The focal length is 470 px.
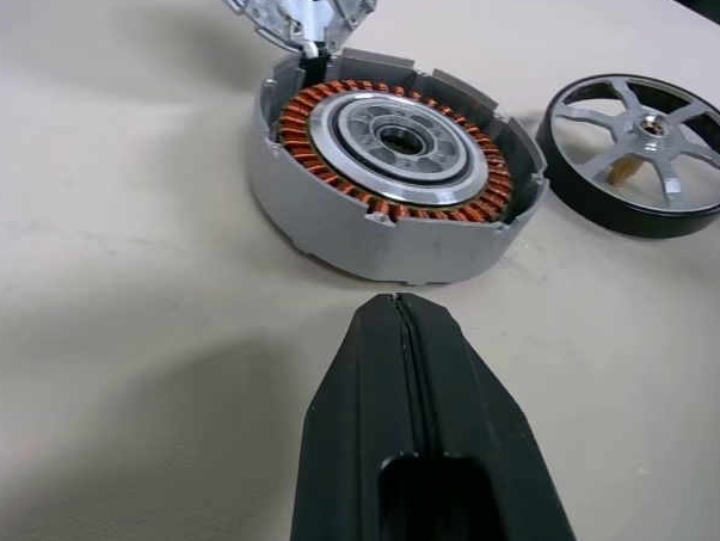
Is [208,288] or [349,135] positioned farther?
[349,135]

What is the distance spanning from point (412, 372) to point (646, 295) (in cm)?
13.5

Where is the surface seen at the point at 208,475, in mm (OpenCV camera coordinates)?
(-30, 41, 92)

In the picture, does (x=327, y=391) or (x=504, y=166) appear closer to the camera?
(x=327, y=391)

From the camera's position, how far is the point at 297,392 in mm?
108

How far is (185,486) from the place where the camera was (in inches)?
3.55

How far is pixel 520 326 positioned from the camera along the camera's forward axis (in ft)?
0.460

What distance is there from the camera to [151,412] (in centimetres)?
9.7

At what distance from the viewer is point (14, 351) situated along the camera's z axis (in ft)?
0.319

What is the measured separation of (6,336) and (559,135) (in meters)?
0.219

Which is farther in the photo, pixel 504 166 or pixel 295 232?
pixel 504 166

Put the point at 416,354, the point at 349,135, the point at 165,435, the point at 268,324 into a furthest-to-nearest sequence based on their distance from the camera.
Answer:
the point at 349,135 → the point at 268,324 → the point at 165,435 → the point at 416,354

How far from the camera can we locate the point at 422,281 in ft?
0.451

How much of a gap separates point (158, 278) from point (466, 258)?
0.271 feet

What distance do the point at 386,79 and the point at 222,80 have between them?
0.206 feet

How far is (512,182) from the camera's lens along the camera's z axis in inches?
6.20

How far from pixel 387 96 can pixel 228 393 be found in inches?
4.46

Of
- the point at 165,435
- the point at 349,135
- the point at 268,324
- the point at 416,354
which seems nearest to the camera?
the point at 416,354

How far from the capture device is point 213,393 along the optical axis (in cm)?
10.3

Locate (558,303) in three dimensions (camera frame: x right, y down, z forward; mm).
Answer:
(63, 11, 151)

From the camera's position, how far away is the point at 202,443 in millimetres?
96

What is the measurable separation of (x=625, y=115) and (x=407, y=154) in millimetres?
117

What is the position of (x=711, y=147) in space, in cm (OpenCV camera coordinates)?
(15.4, -5.4, 20.5)
